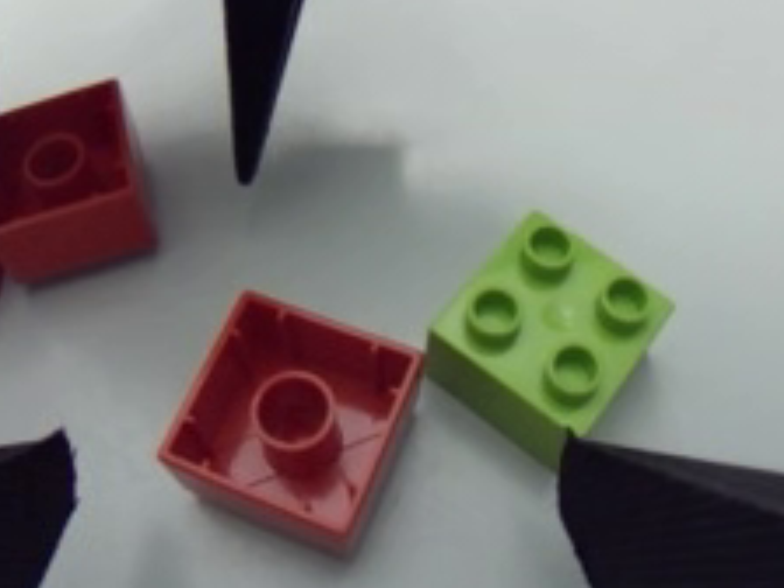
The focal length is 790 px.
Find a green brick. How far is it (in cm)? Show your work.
Pixel: (544, 330)
Edge pixels: (470, 280), (619, 391)
Size in the image = sqrt((619 - 470)^2 + (391 - 280)^2) = 186 px
True size: about 3.1 cm
Depth = focal length * true size / size in the image = 790 * 3.1 / 186 = 13.2 cm
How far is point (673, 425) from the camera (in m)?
0.134
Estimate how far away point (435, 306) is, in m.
0.151
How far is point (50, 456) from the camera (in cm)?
10.4
